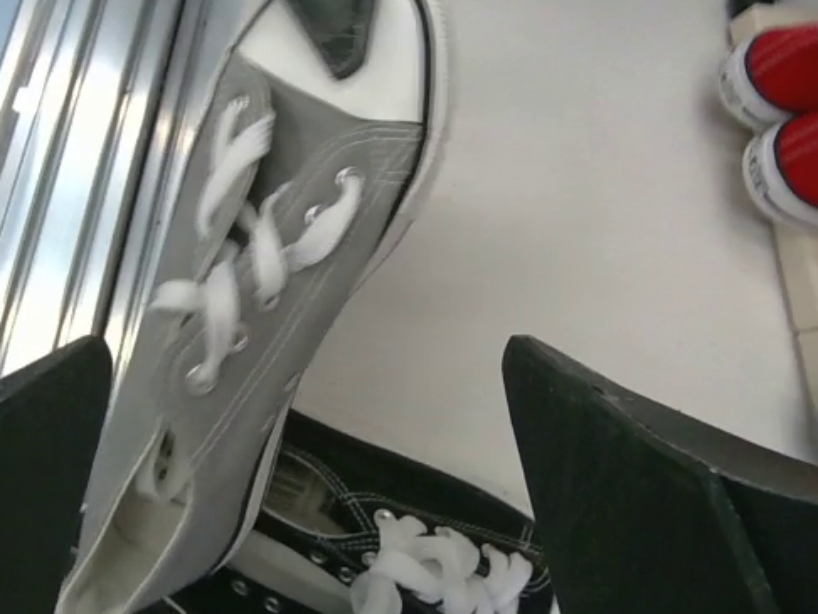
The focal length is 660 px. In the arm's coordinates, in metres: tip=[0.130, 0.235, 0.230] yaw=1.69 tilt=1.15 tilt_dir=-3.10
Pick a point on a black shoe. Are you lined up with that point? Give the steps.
Black shoe: at (361, 522)
Spot straight below the gripper: (268, 383)
Gap right in the image: about 0.051 m
Gap up in the image: about -0.052 m
Image right, in the arm's axes = (cos(yaw), sin(yaw)) = (cos(1.69), sin(1.69)) = (-0.119, 0.993)
Image up, in the arm's axes = (-sin(yaw), cos(yaw)) = (-0.993, -0.119)
Move = gap right * image right + gap up * image up = 0.051 * (-0.119, 0.993) + (-0.052) * (-0.993, -0.119) = (0.046, 0.057) m
Target = tip + move = (0.130, 0.235) + (0.046, 0.057) = (0.176, 0.292) m
Distance to move = sqrt(0.046^2 + 0.057^2) = 0.073 m
Lined up (within 0.02 m)? 0.073 >= 0.02, so no
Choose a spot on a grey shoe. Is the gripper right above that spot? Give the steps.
Grey shoe: at (312, 169)
Spot straight below the gripper: (268, 383)
Gap right in the image: about 0.010 m
Gap up in the image: about 0.068 m
Image right, in the arm's axes = (cos(yaw), sin(yaw)) = (cos(1.69), sin(1.69)) = (-0.119, 0.993)
Image up, in the arm's axes = (-sin(yaw), cos(yaw)) = (-0.993, -0.119)
Move = gap right * image right + gap up * image up = 0.010 * (-0.119, 0.993) + 0.068 * (-0.993, -0.119) = (-0.069, 0.002) m
Target = tip + move = (0.130, 0.235) + (-0.069, 0.002) = (0.061, 0.237) m
Distance to move = sqrt((-0.069)^2 + 0.002^2) = 0.069 m
Lined up (within 0.02 m)? 0.069 >= 0.02, so no
